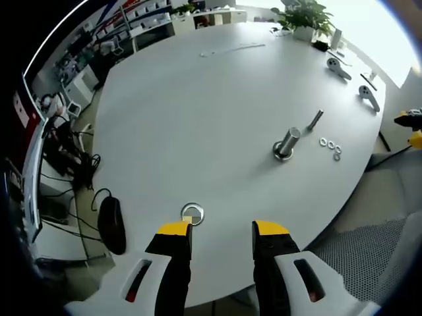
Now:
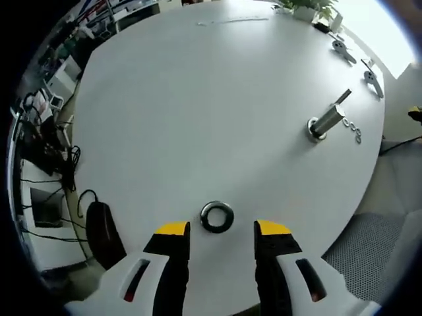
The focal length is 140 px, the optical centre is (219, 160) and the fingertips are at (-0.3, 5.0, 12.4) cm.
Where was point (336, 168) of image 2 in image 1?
[305, 184]
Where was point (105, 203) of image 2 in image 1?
[116, 199]
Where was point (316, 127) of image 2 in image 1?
[281, 149]
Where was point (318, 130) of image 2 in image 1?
[283, 152]
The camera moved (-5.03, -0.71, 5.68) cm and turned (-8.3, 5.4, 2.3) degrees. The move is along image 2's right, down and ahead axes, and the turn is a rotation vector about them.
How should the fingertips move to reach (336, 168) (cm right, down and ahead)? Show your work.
Same point in image 1: (305, 184)
Lens distortion: too large to triangulate
Depth by eye ≈ 15.4 cm
Right of the camera ≈ 17.3 cm
Down from the camera ≈ 1.1 cm
Offset = (right, down, depth) − fingertips = (17.3, 1.1, 15.4) − (-0.3, 5.0, 12.4) = (17.6, -3.9, 3.0) cm
Between the fingers? no
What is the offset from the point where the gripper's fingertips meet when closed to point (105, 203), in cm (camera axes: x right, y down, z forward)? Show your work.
Same point in image 1: (116, 199)
Lens distortion: too large to triangulate
Depth by eye ≈ 13.8 cm
Right of the camera ≈ -15.9 cm
Down from the camera ≈ 6.0 cm
Offset = (right, down, depth) − fingertips = (-15.9, 6.0, 13.8) − (-0.3, 5.0, 12.4) = (-15.6, 1.0, 1.4) cm
Between the fingers? no
